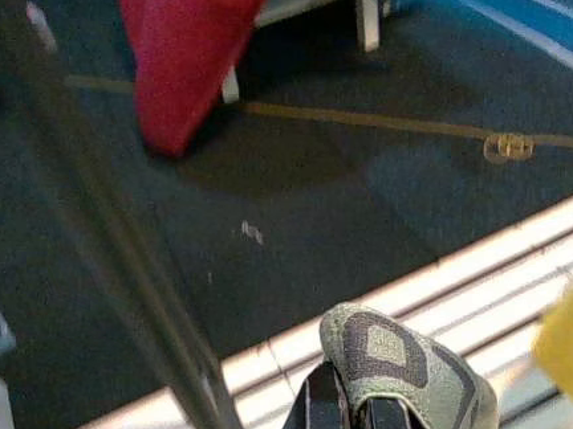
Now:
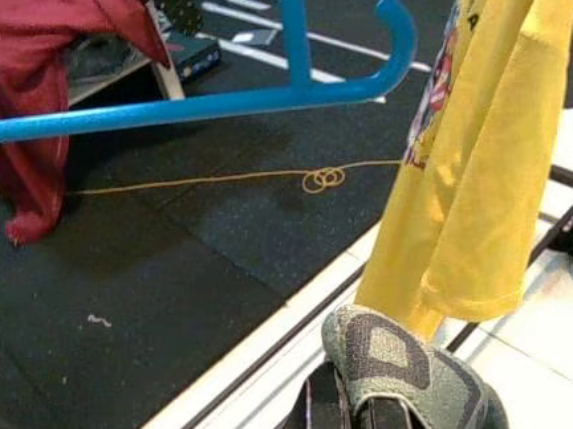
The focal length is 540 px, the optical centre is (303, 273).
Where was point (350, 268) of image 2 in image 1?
[517, 245]
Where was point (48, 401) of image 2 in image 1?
[192, 292]
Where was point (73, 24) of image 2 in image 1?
out of view
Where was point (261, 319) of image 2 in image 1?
[410, 271]
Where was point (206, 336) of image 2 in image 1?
[351, 273]
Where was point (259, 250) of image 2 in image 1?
[422, 203]
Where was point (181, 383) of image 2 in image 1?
[317, 310]
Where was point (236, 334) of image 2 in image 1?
[382, 279]
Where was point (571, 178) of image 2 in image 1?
out of view
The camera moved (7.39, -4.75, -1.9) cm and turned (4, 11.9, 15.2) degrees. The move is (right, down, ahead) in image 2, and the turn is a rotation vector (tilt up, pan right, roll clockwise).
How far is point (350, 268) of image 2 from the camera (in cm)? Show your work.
In image 1: (517, 245)
Lens distortion: small
Without the rotation = (517, 245) rotated by (-4, -11.9, -15.2) degrees = (387, 245)
Disparity in x = 387 - 350 = 37 px
Pixels from centre = 387 - 303 = 84 px
Depth = (focal length · move right - pixels from centre · move ahead) / disparity = (540 · 7.39 - 84 · (-1.9)) / 37 = (3990.6 - (-159.6)) / 37 = 4150.2 / 37 = 112.2 cm
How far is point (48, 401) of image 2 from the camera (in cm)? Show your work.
In image 1: (192, 292)
Lens distortion: small
Without the rotation = (192, 292) rotated by (-4, -11.9, -15.2) degrees = (83, 378)
Disparity in x = 83 - 48 = 35 px
Pixels from centre = 83 - 303 = -220 px
Depth = (focal length · move right - pixels from centre · move ahead) / disparity = (540 · 7.39 - (-220) · (-1.9)) / 35 = (3990.6 - 418) / 35 = 3572.6 / 35 = 102.1 cm
